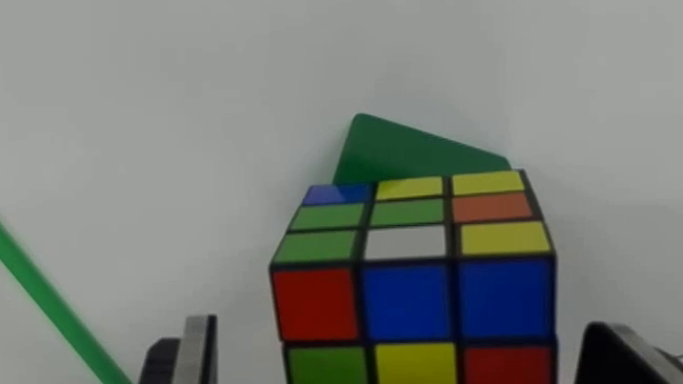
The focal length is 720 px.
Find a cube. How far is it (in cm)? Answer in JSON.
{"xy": [414, 262], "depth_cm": 13.6}
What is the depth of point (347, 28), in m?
0.221
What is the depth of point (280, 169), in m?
0.244
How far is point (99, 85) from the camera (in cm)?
24.5
